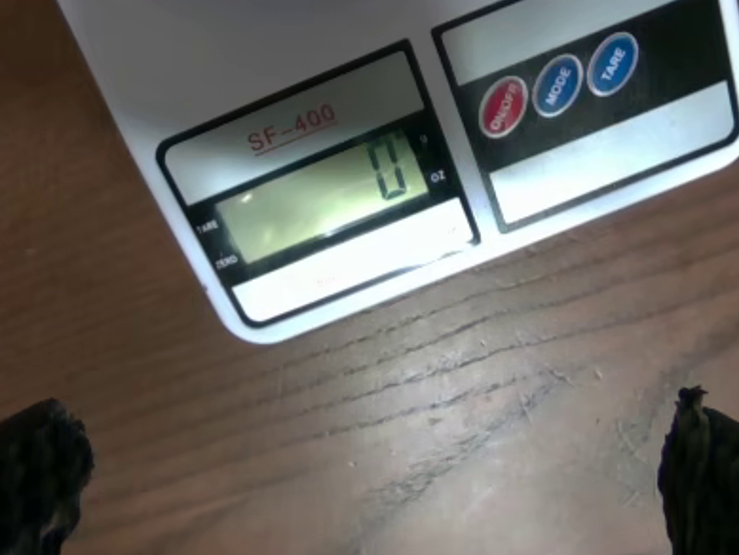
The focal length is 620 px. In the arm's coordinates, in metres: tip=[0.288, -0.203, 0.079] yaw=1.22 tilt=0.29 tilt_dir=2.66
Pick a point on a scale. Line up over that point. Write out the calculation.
Scale: pixel (394, 109)
Spot straight below the gripper: (364, 304)
Error right in the image ~ 0.006 m
Error up in the image ~ 0.052 m
Image right, in the arm's axes = (cos(yaw), sin(yaw)) = (cos(1.22), sin(1.22)) = (0.344, 0.939)
Image up, in the arm's axes = (-sin(yaw), cos(yaw)) = (-0.939, 0.344)
Move = error right * image right + error up * image up = 0.006 * (0.344, 0.939) + 0.052 * (-0.939, 0.344) = (-0.047, 0.024) m
New position = tip + move = (0.288, -0.203) + (-0.047, 0.024) = (0.241, -0.179) m
Length of the move = sqrt((-0.047)**2 + 0.024**2) = 0.053 m
Lined up before the move (within 0.02 m)? 0.053 >= 0.02, so no
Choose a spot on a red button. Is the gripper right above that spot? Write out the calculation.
Red button: pixel (502, 105)
Spot straight below the gripper: (364, 304)
Error right in the image ~ 0.034 m
Error up in the image ~ 0.054 m
Image right, in the arm's axes = (cos(yaw), sin(yaw)) = (cos(1.22), sin(1.22)) = (0.344, 0.939)
Image up, in the arm's axes = (-sin(yaw), cos(yaw)) = (-0.939, 0.344)
Move = error right * image right + error up * image up = 0.034 * (0.344, 0.939) + 0.054 * (-0.939, 0.344) = (-0.039, 0.051) m
New position = tip + move = (0.288, -0.203) + (-0.039, 0.051) = (0.249, -0.152) m
Length of the move = sqrt((-0.039)**2 + 0.051**2) = 0.064 m
Lined up (within 0.02 m)? 0.064 >= 0.02, so no
